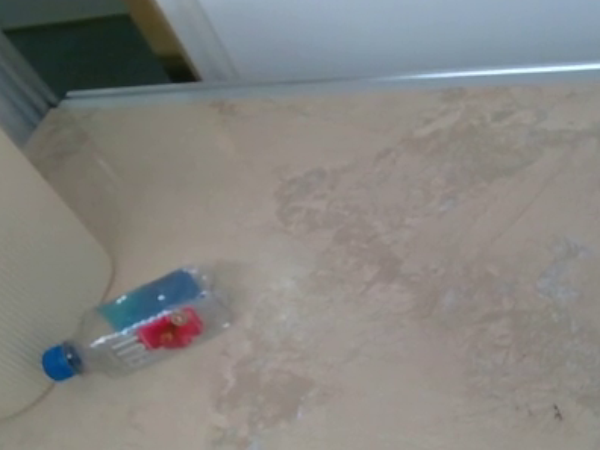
Q: How wide is the bottle @ 171,312, so I know how far to open the claw? Tell me briefly.
A: My estimate is 6.2 centimetres.
Q: Give me the range from the camera to the bottle @ 171,312. Tell me briefly.
A: Its depth is about 48.9 centimetres.
Q: How long is the bottle @ 171,312 in reality? Tell me briefly.
A: I'd put the bottle @ 171,312 at 15.8 centimetres.
